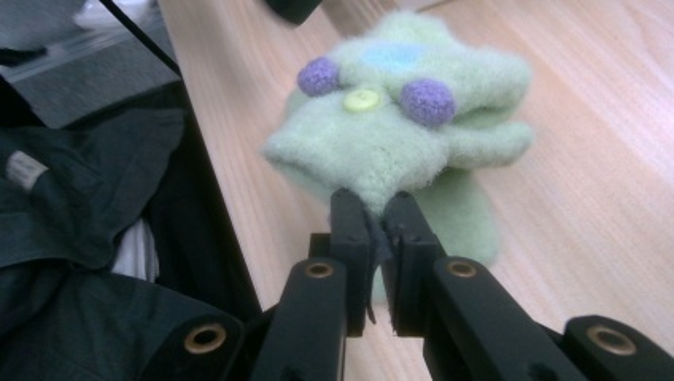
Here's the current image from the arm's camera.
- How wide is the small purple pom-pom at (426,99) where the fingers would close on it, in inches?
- ~0.5 inches.
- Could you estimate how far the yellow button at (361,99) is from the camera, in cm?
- ~9.4 centimeters.
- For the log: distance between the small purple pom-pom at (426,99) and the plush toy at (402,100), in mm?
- ~6 millimeters.
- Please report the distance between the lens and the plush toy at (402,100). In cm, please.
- ~9.1 centimeters.
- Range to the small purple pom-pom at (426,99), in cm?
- ~8.7 centimeters.
